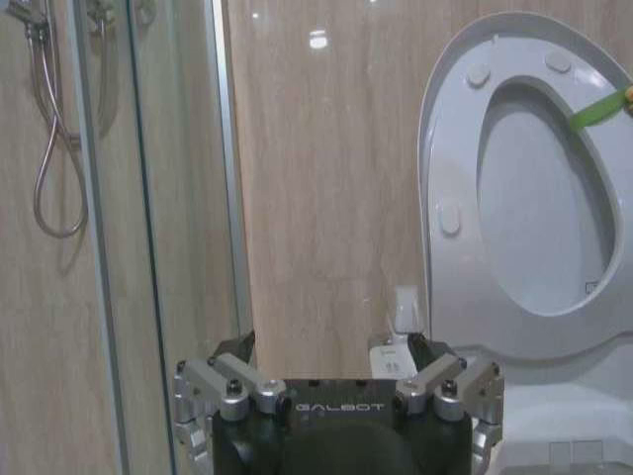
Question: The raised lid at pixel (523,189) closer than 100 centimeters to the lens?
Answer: yes

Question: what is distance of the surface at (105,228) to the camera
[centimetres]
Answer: 37.9 centimeters

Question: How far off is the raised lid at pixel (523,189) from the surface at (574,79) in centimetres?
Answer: 15.5 centimeters

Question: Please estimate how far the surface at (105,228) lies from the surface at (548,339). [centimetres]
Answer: 60.7 centimeters

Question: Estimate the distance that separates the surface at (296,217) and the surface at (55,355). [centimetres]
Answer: 76.2 centimeters

